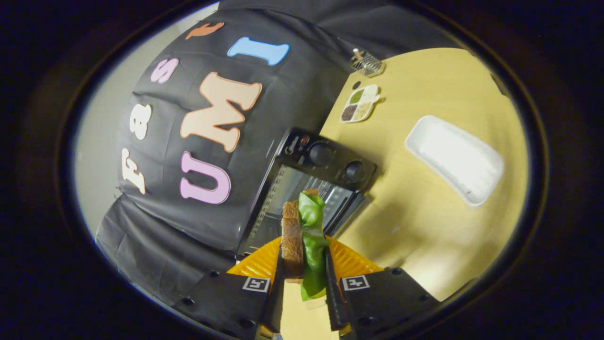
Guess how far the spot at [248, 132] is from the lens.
roughly 616mm
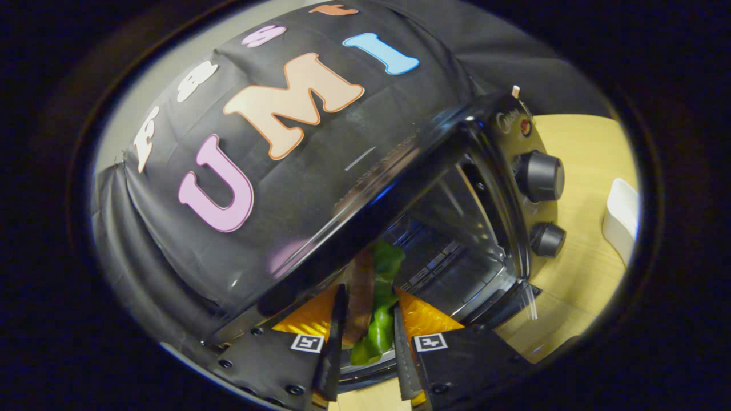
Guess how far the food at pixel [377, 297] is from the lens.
roughly 111mm
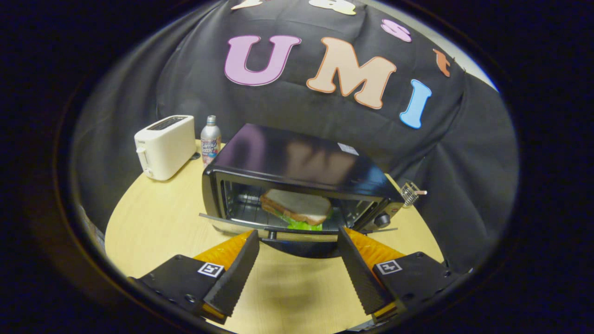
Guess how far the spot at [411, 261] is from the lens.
roughly 59mm
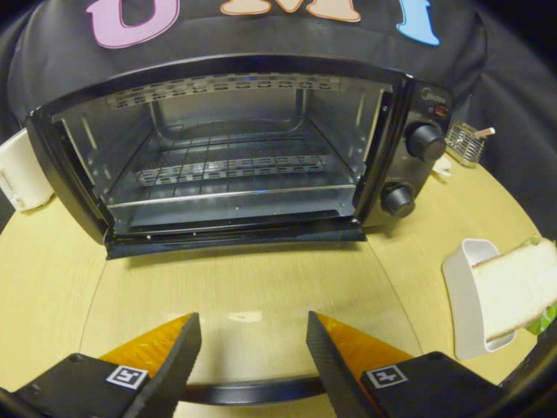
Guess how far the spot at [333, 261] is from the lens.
roughly 224mm
